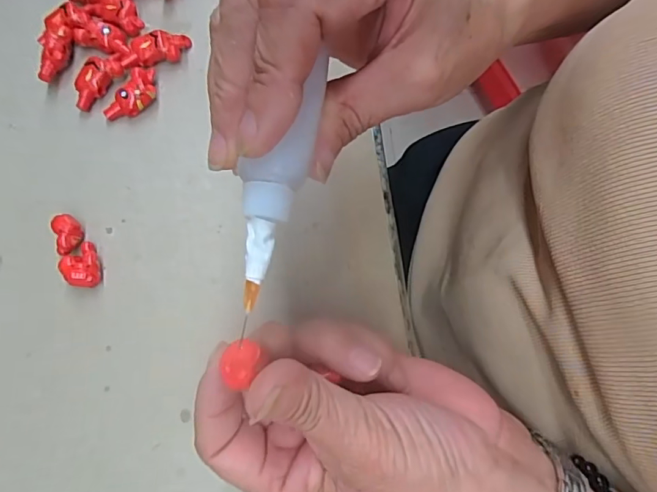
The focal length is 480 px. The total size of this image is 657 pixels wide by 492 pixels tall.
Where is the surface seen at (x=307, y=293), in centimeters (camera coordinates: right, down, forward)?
(-1.1, 2.5, 25.8)

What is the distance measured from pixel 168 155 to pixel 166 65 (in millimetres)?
64

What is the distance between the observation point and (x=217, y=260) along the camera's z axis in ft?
0.86

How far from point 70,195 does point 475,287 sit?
23.7 centimetres

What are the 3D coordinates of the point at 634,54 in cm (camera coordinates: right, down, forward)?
(13.7, -8.6, 21.4)

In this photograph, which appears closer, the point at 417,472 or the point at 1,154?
the point at 417,472

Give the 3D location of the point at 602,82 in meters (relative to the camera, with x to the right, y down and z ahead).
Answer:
(0.127, -0.076, 0.223)

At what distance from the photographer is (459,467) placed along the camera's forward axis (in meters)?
0.17

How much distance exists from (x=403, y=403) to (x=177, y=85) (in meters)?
0.23

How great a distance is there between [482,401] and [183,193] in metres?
0.19

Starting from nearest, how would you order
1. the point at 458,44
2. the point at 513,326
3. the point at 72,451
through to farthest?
the point at 458,44, the point at 72,451, the point at 513,326

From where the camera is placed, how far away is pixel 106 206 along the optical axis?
271mm

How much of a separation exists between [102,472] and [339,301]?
14.0 centimetres

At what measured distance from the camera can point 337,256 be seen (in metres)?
0.27

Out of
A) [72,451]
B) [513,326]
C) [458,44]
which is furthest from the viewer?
[513,326]

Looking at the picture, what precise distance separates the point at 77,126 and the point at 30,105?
3.4 cm

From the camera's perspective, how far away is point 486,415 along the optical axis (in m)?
0.20

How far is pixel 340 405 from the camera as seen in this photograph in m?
0.17

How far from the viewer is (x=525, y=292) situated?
258 mm

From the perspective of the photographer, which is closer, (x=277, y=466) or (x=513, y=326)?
(x=277, y=466)

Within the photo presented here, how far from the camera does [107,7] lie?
0.30 metres

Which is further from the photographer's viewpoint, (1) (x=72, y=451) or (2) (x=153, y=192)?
(2) (x=153, y=192)

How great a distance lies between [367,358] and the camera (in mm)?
194
